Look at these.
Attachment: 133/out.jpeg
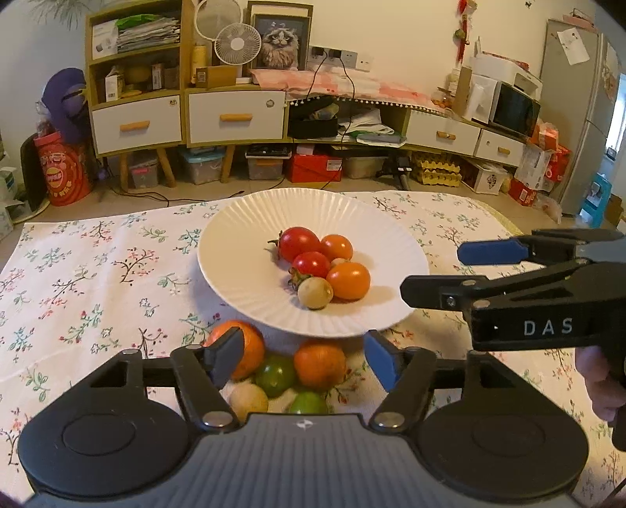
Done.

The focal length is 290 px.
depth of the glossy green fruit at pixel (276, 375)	185 millimetres
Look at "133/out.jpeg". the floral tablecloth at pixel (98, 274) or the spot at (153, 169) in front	The floral tablecloth at pixel (98, 274)
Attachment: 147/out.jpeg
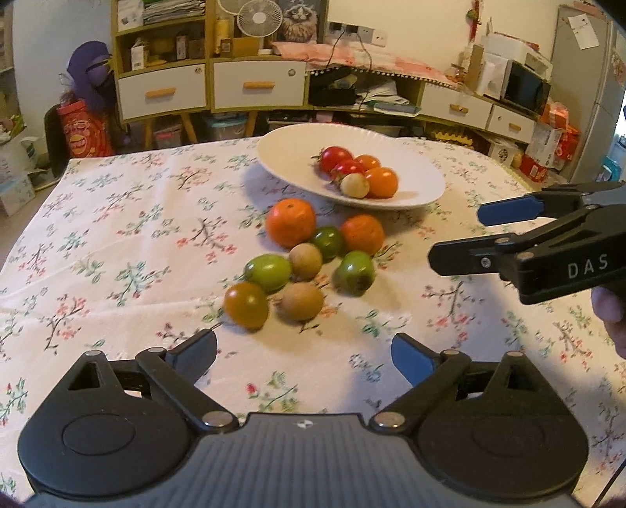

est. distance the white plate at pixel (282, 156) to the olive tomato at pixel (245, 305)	197 millimetres
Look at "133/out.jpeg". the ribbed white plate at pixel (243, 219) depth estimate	294 millimetres
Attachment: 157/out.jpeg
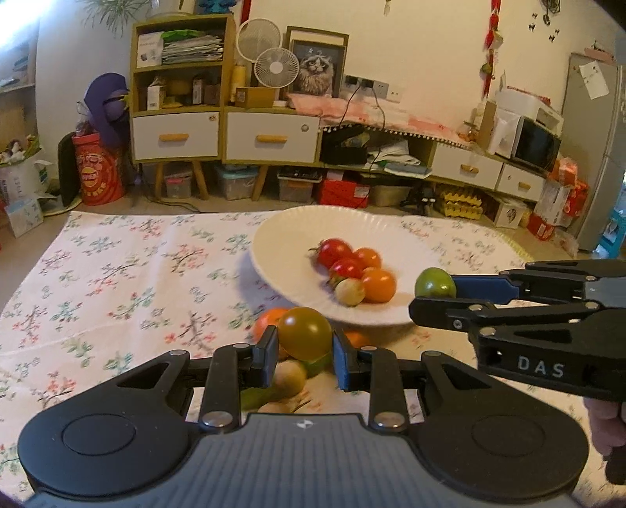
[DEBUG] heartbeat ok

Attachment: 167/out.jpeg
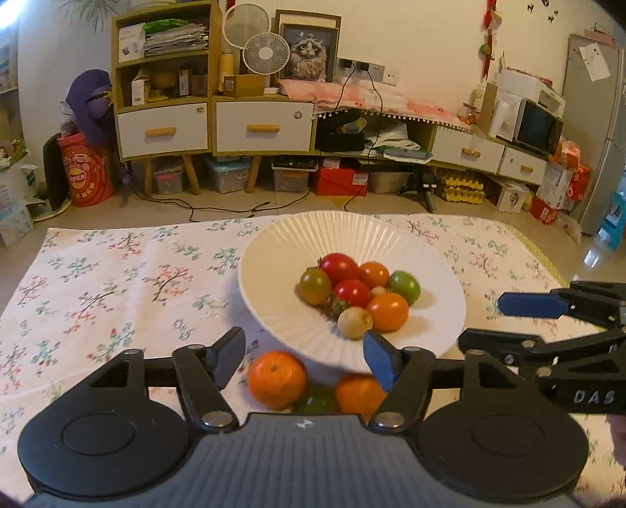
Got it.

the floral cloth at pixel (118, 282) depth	273 millimetres
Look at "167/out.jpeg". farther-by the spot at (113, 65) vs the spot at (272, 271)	437 millimetres
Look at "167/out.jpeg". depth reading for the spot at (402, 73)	1138 millimetres
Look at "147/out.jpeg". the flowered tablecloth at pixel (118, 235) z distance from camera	243 millimetres
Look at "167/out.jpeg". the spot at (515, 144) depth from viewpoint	1170 millimetres
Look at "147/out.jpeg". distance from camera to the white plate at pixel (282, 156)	311 millimetres
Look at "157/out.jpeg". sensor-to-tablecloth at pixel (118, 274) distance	286 millimetres
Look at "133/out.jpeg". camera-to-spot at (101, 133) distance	828 millimetres
